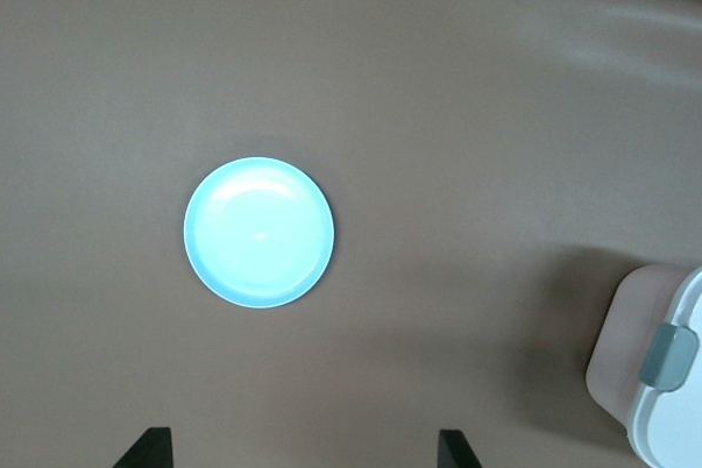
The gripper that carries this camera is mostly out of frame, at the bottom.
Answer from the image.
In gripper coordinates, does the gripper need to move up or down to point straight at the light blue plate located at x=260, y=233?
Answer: up
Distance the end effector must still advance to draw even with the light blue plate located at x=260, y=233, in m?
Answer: 0.414 m
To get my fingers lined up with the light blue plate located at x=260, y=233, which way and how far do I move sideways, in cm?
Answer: 8.2 cm left
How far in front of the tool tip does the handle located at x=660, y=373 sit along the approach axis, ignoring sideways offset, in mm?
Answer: 272 mm
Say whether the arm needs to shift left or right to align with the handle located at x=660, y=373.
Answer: right
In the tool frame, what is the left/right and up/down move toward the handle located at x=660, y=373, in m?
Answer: 0.331 m right, 0.049 m down
